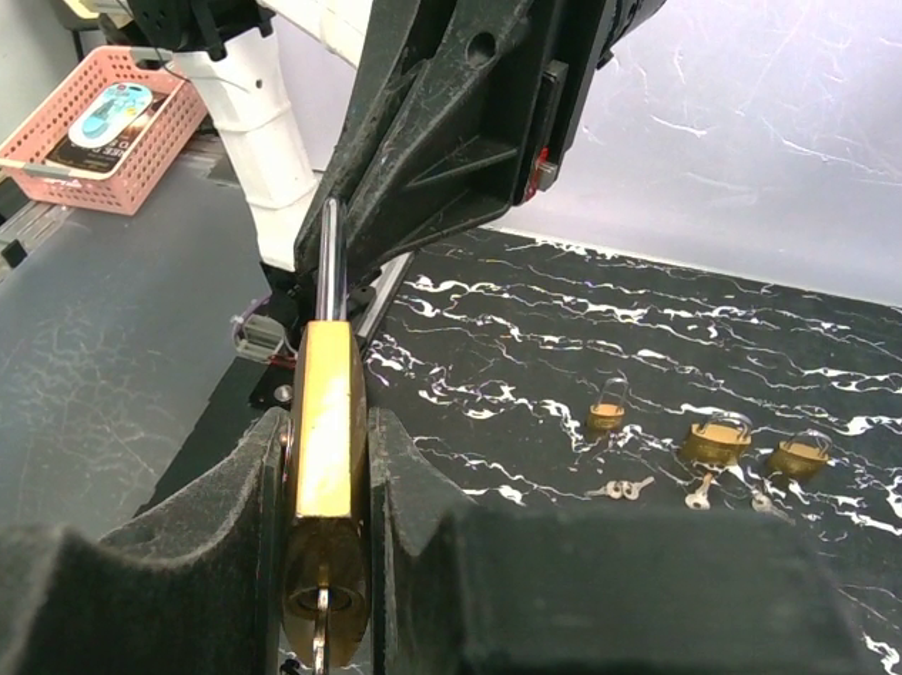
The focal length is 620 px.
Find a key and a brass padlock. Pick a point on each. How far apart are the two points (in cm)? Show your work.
Key: at (629, 487), depth ≈ 54.8 cm
Brass padlock: at (717, 442), depth ≈ 52.8 cm
Gap across the image ≈ 8.1 cm
Depth gap = 54.8 - 52.8 = 2.0 cm
Total distance = sqrt(gap across the image^2 + depth gap^2) = sqrt(8.1^2 + 2.0^2) = 8.3 cm
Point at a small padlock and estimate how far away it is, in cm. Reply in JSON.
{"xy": [604, 417], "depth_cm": 57.0}
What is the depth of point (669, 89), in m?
0.633
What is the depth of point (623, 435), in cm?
58.3
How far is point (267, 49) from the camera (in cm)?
46.1
